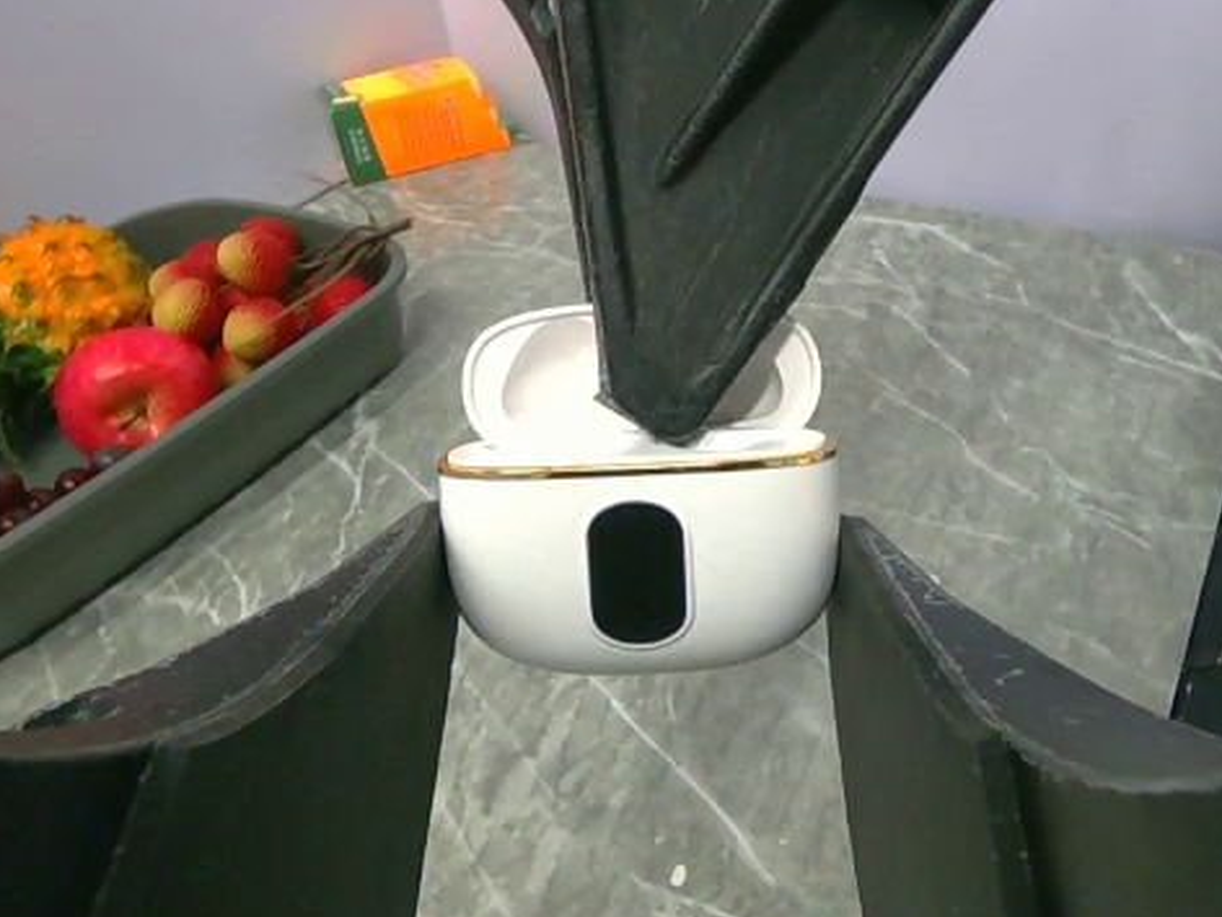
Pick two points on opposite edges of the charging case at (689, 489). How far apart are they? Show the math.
Actual span ≈ 5.1 cm
Endpoints: (441, 489), (837, 489)
Span in pixels = 837 - 441 = 396 px
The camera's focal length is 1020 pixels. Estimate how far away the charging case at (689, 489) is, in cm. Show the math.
Distance = focal length · actual span / span in pixels = 1020 · 5.1 / 396 = 13.1 cm
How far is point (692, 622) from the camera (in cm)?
13.1
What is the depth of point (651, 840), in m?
0.359
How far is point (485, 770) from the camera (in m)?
0.387
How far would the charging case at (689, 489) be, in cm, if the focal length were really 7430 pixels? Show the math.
Distance = focal length · actual span / span in pixels = 7430 · 5.1 / 396 = 95.7 cm
